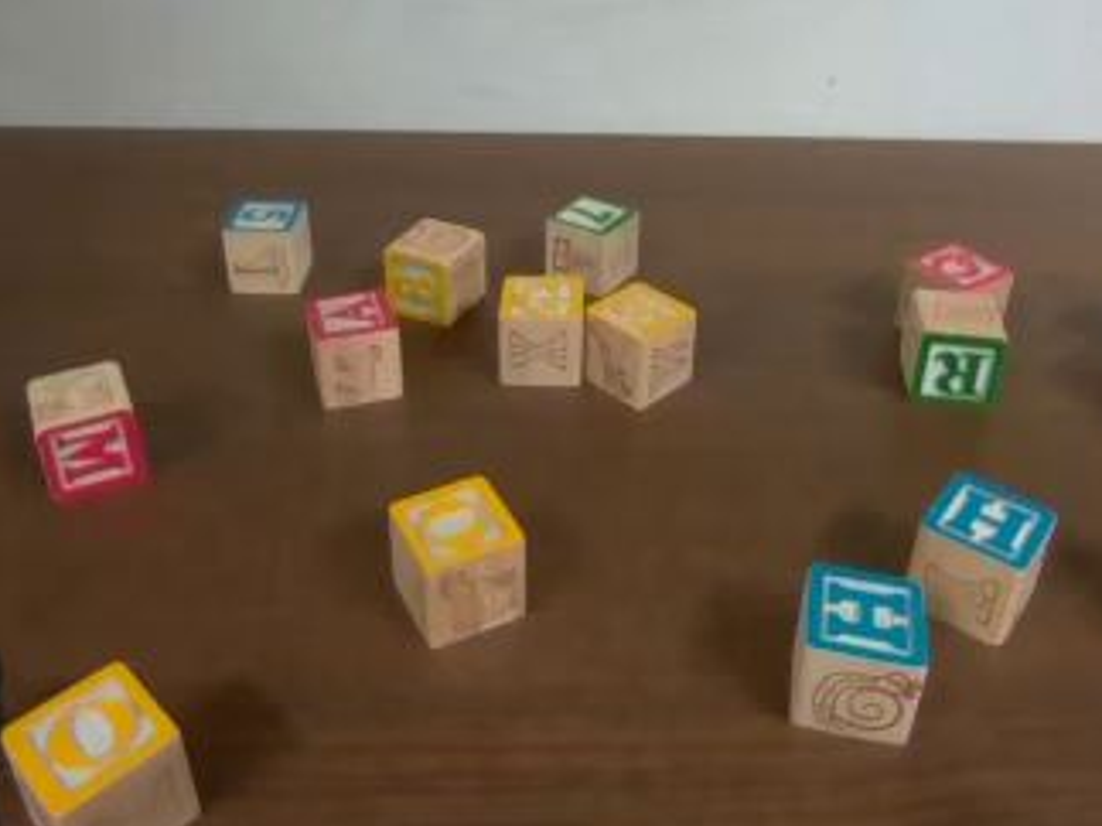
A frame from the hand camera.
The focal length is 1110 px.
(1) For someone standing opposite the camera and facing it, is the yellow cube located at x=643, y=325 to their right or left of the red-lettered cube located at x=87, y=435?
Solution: left
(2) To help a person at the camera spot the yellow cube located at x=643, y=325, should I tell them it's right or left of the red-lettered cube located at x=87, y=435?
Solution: right
